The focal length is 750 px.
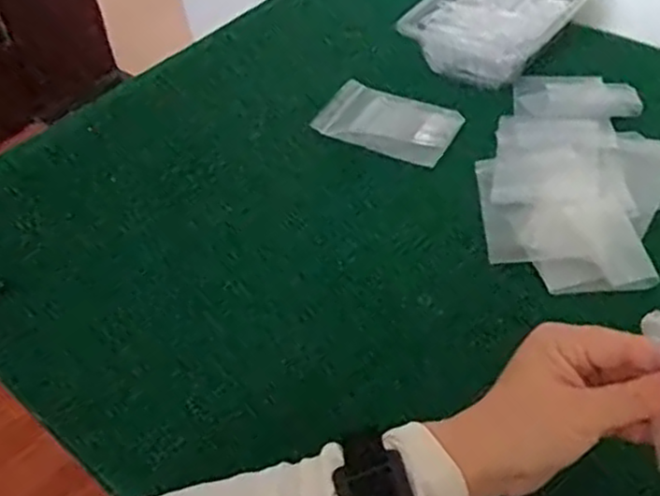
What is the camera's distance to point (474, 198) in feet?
1.907

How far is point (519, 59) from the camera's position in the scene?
638 millimetres

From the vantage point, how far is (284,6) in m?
0.832

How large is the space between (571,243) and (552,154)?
0.097 meters

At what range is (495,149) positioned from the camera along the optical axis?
0.618 m

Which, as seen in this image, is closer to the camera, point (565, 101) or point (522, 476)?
point (522, 476)

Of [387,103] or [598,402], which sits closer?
[598,402]

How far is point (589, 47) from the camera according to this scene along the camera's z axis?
703 millimetres

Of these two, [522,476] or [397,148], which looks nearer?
[522,476]

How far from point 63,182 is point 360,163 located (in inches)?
9.40

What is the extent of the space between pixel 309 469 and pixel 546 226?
270mm

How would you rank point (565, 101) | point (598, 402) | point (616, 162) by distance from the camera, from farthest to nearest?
point (565, 101) → point (616, 162) → point (598, 402)

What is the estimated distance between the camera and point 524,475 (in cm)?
37.7

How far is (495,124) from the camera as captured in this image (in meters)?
0.641

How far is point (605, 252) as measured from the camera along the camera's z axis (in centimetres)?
52.3

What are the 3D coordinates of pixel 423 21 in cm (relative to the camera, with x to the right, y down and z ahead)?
(8.8, -21.1, 69.2)

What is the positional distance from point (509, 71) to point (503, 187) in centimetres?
12.2

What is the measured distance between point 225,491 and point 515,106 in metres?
0.425

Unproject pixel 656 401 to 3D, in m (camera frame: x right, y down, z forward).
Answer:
(0.159, 0.075, 0.358)

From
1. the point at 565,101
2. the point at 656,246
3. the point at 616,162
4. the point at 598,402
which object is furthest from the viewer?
the point at 565,101

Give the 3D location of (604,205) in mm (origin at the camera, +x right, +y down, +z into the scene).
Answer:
(206, -32, 550)

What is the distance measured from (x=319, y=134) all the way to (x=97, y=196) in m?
0.193

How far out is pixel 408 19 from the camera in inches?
27.11
